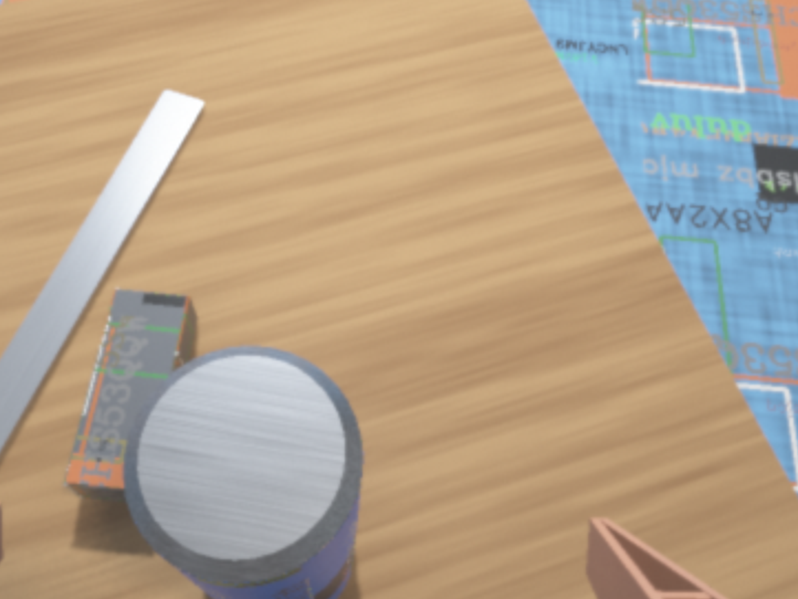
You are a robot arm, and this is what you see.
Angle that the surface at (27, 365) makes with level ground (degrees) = 0
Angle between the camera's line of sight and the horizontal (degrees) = 65
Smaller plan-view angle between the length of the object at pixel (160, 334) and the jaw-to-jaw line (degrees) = 86
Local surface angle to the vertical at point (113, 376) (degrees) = 90
